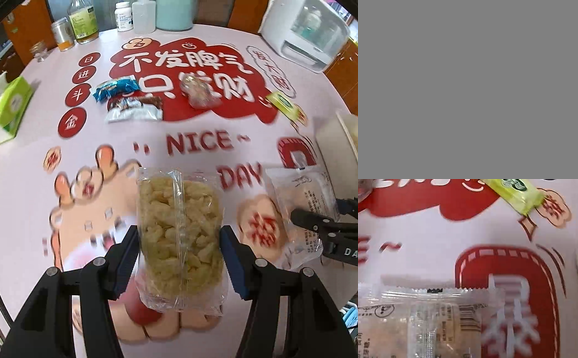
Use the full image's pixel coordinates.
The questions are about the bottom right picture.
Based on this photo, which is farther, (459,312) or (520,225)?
(520,225)

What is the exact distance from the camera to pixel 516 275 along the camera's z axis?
16.4 centimetres

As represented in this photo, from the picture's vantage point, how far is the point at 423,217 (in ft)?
0.591

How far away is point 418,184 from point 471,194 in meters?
0.059

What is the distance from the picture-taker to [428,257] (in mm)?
164

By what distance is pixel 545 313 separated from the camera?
0.505 ft

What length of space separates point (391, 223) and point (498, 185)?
11.6 cm

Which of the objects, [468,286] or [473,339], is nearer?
[473,339]

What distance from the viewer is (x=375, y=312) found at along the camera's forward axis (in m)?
0.102

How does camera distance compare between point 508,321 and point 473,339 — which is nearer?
point 473,339

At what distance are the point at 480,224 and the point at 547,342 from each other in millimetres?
120

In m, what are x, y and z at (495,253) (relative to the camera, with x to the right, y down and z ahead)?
(0.025, -0.013, 0.170)

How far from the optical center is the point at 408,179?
200mm

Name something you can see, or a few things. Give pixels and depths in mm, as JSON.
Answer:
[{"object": "yellow-green packet", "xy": [511, 186], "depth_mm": 183}, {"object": "printed tablecloth", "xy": [415, 243], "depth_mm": 169}]

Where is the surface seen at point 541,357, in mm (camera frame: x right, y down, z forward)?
(65, 69, 140)

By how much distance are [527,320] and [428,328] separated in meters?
0.089

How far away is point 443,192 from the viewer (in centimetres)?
19.3

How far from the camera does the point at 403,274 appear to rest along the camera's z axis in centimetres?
15.7
